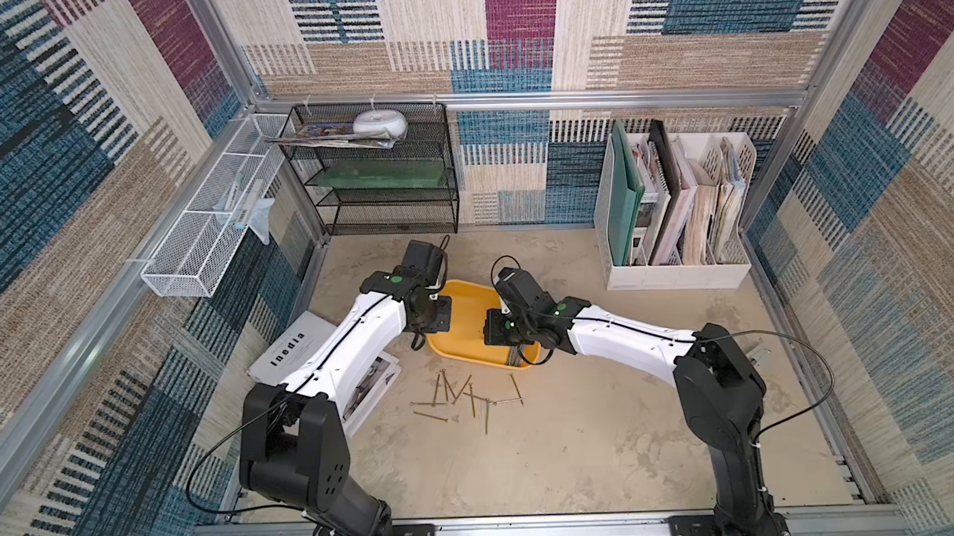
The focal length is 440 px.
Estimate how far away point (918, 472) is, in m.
0.739
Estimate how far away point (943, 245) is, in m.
0.683
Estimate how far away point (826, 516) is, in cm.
78.5
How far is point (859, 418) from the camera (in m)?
0.863
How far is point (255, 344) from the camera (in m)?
0.959
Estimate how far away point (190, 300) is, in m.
0.768
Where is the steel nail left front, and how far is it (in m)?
(423, 414), 0.900 m
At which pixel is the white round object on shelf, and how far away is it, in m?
(392, 123), 0.901 m
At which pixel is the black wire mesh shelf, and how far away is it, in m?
(366, 168), 1.095 m
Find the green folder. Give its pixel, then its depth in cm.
(624, 187), 86.6 cm
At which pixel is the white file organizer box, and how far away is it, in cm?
(670, 206), 90.1 cm
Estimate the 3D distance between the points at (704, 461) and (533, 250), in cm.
62.3
